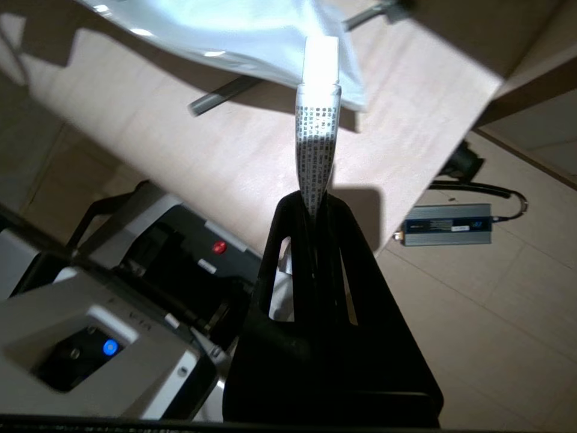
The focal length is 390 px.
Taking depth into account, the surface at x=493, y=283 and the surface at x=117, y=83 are 102.5 cm apart.
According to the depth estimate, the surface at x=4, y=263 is 46.1 cm from the camera.
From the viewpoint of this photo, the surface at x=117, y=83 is 31.1 cm away.
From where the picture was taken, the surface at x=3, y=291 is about 46.0 cm away.
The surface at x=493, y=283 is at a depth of 102.8 cm.
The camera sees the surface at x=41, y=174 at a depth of 114.3 cm.
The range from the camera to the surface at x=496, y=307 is 103.0 cm.
